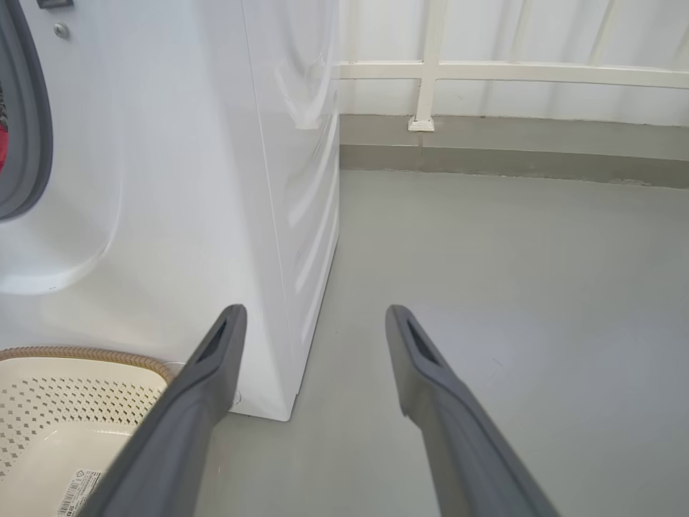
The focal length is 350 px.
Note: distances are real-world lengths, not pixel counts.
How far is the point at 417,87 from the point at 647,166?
563 millimetres

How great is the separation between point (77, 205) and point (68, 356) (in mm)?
218

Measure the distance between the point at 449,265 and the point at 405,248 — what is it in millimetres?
87

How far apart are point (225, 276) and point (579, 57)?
104.2cm

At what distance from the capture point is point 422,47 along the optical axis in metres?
0.879

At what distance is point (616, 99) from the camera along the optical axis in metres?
0.959

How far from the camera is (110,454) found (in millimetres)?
407

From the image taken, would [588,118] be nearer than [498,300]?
No

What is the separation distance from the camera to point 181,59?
0.161m

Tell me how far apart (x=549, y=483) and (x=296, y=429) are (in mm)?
294

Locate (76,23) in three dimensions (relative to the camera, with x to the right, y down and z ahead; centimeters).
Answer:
(-14.5, -12.8, 16.8)

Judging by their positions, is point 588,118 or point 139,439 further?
point 588,118

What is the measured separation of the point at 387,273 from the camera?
25.89 inches

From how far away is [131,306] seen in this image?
30.5 cm

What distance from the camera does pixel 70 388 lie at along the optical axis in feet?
1.309

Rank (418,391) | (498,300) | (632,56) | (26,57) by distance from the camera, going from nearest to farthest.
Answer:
(418,391) < (26,57) < (498,300) < (632,56)

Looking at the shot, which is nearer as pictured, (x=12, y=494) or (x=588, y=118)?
(x=12, y=494)

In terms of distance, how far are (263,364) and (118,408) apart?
9.61 inches

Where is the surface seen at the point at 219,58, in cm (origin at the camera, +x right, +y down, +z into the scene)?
(-6.2, -9.9, 16.6)

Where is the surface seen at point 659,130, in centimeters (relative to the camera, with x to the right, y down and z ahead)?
(80.6, -32.9, 95.5)

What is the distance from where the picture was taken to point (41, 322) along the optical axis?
0.354m

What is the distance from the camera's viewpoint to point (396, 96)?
96.7cm

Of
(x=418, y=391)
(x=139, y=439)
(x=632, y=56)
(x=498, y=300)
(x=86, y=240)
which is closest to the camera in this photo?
(x=139, y=439)
